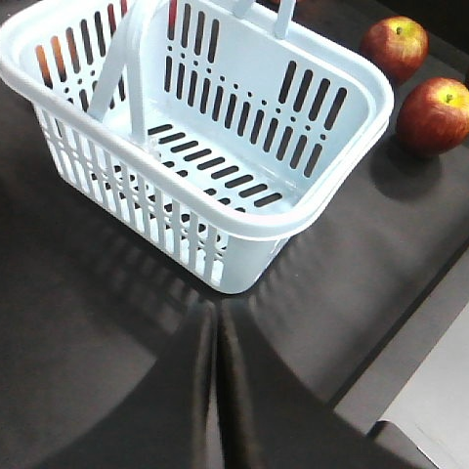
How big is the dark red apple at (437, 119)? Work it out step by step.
True span: about 7.2 cm
Edges: (410, 92), (460, 142)
Span in the image = sqrt((460 - 410)^2 + (142 - 92)^2) = 71 px
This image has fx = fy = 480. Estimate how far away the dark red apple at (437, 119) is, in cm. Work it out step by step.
Distance = focal length * true span / span in the image = 480 * 7.2 / 71 = 48.7 cm
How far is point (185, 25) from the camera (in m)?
0.477
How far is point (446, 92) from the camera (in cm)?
49.6
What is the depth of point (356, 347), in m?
0.411
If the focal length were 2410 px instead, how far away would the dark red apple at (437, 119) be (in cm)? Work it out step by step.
Distance = focal length * true span / span in the image = 2410 * 7.2 / 71 = 244.4 cm
